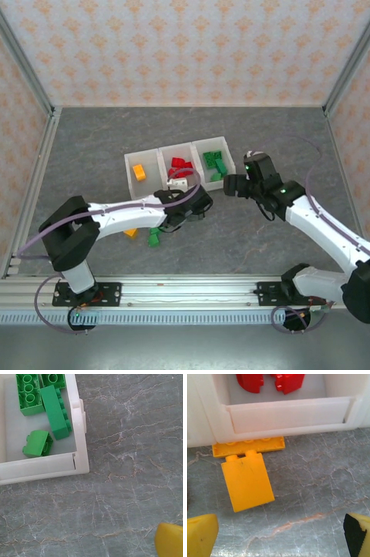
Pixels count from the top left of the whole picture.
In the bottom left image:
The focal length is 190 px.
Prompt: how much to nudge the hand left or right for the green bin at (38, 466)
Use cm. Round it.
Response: Left: 3 centimeters

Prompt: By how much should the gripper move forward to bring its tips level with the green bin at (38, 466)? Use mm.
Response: 120 millimeters

